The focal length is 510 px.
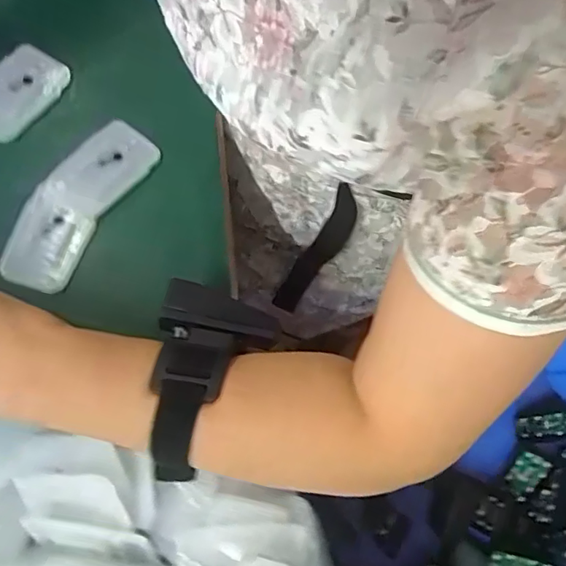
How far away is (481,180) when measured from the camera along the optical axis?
0.162 metres

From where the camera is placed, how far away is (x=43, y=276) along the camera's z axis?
370 millimetres

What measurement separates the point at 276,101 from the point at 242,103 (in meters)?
0.029

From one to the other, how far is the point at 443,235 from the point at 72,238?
0.270m

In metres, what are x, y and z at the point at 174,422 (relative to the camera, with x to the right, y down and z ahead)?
(-0.053, 0.072, 0.284)

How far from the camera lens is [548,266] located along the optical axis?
16.9 centimetres

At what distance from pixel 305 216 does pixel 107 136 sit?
0.525ft

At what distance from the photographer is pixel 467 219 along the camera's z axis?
0.172 meters

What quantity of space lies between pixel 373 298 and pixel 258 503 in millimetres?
258

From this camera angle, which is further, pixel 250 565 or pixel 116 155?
pixel 116 155

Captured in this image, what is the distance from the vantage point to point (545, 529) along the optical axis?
1.726 feet

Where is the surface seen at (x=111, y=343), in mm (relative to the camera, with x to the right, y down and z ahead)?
(-85, 30, 285)

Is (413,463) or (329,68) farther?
(413,463)

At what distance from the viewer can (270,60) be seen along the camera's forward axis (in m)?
0.221

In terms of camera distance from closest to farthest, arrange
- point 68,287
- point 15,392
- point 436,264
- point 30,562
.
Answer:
point 436,264
point 15,392
point 30,562
point 68,287

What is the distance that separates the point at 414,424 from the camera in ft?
0.791

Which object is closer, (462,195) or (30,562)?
(462,195)

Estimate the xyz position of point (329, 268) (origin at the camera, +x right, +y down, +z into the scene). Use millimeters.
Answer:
(47, -15, 483)

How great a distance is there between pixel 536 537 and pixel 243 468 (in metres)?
0.430

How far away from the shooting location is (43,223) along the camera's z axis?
0.374 meters

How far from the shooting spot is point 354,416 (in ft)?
0.825

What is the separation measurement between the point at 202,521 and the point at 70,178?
0.782ft

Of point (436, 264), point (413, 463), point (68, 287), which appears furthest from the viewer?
point (68, 287)
